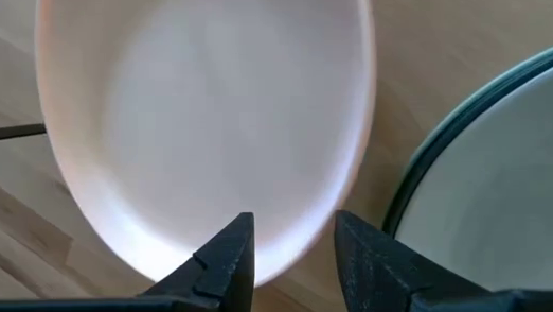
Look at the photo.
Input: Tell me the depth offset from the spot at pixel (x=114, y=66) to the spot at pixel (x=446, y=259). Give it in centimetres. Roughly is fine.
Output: -4 cm
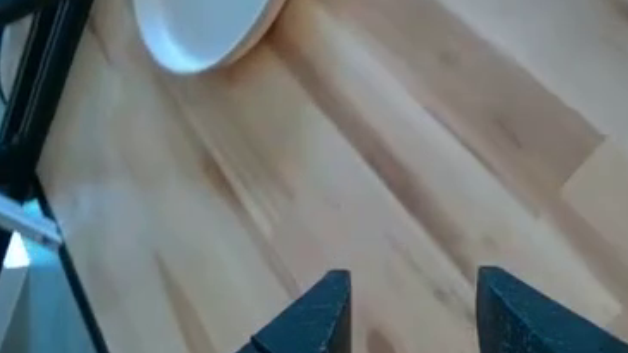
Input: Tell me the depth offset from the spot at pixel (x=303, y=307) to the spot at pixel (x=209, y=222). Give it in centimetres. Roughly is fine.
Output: 32 cm
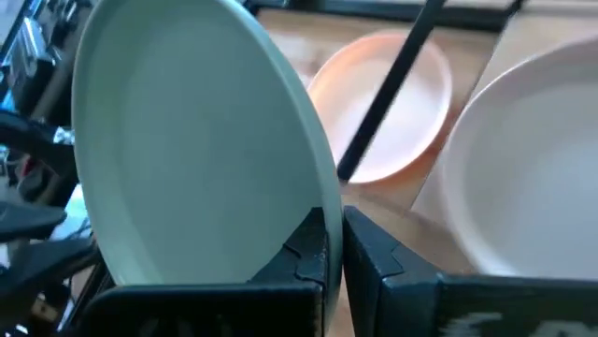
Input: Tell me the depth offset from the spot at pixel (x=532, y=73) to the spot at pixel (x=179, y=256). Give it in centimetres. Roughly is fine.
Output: -5 cm
